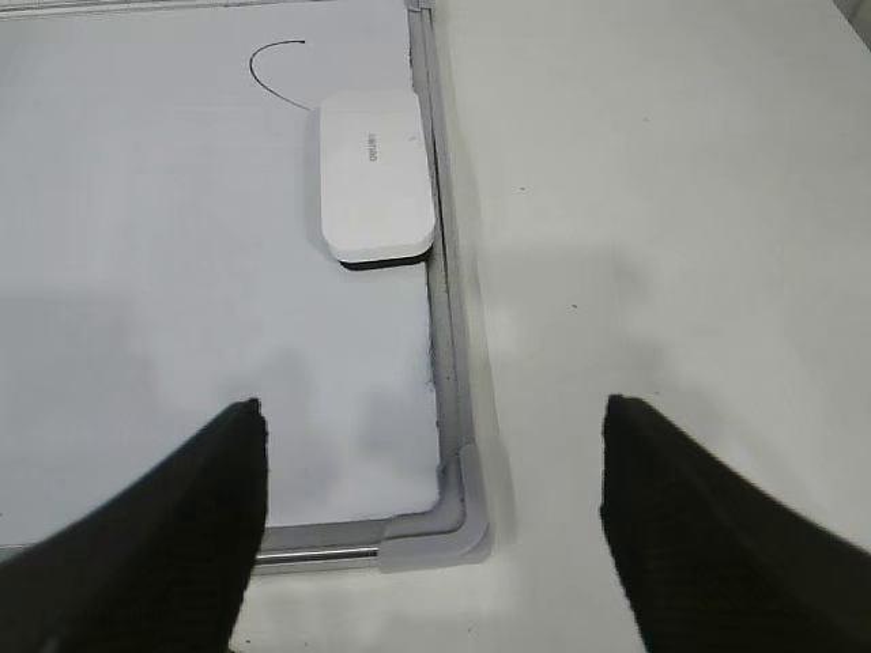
[request] Give me the width of the white rounded-rectangular plastic eraser at (376, 174), please. (in mm)
[reply] 64 mm
[request] Let me know the depth of the white rounded-rectangular plastic eraser at (376, 174). (in mm)
[reply] 395 mm
[request] Find the distance between the white rounded-rectangular plastic eraser at (376, 174) and the silver-framed white blackboard at (451, 408). (in mm)
[reply] 151 mm
[request] Find the depth of the silver-framed white blackboard at (451, 408). (in mm)
[reply] 325 mm
